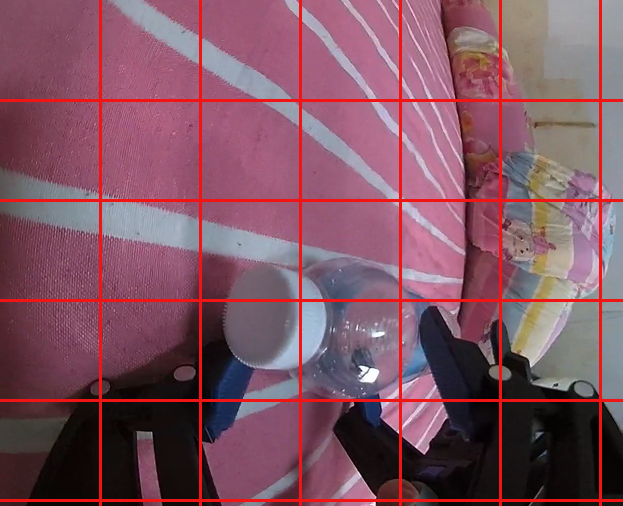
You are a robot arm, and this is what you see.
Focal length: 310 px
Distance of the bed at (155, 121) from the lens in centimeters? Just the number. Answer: 8.0
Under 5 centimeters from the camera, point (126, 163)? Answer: No.
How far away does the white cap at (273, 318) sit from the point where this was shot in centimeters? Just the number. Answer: 7.9
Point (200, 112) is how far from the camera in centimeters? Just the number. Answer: 9.4
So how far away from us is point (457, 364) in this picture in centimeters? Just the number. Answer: 8.1
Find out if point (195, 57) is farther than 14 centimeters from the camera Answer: No.
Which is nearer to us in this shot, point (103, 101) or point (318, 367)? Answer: point (103, 101)
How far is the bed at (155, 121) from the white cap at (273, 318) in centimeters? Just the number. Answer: 6.9
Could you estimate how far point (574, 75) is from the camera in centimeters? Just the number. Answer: 123.5
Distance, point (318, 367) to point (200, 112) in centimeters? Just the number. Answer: 10.0
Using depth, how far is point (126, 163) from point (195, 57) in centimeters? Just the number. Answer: 4.7
